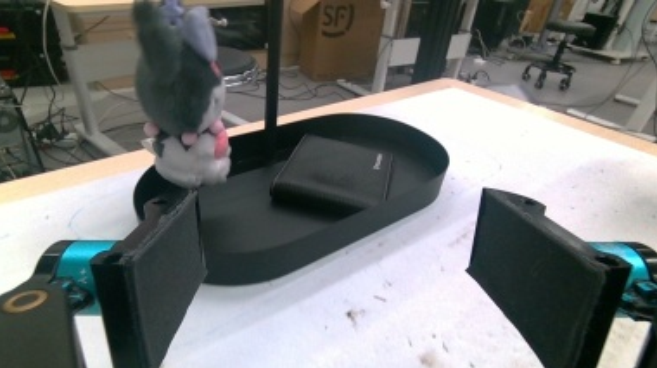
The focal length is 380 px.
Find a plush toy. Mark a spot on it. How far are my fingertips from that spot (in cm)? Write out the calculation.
Where the fingertips would meet: at (336, 232), depth ≈ 11.4 cm
Plush toy: at (180, 88), depth ≈ 23.1 cm
Ahead = object depth − fingertip depth = 23.1 − 11.4 = 11.7 cm
Right of the fingertips ≈ -8.6 cm
Down from the fingertips ≈ -8.1 cm
Total distance = √(ahead² + right² + down²) = √(11.7² + (-8.6)² + (-8.1)²) = 16.6 cm
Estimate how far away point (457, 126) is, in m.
0.500
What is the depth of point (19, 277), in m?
0.244
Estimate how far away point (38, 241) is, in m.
0.272
